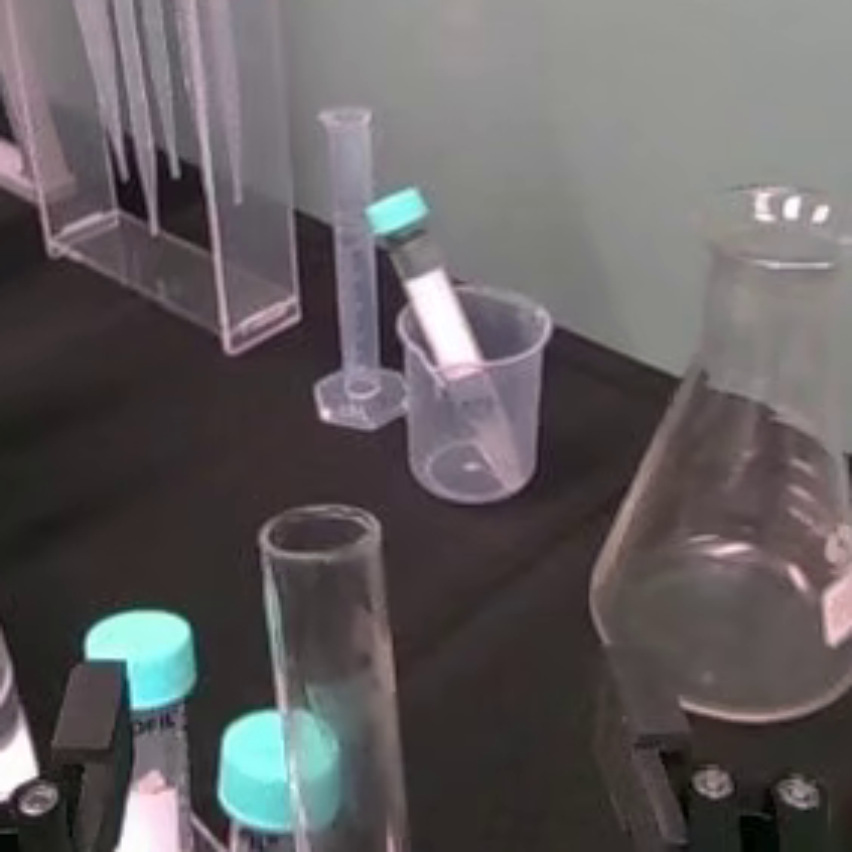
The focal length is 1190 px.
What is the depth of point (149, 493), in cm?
48.0
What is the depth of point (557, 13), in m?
0.829
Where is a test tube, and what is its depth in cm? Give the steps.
Location: (321, 551)
Endpoints: (285, 726), (397, 715)
Apparent span = sqrt((397 - 285)**2 + (726 - 715)**2) = 113 px
Real span ~ 1.7 cm
Depth = focal length * real span / apparent span = 1190 * 1.7 / 113 = 17.9 cm
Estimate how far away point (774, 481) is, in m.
0.333
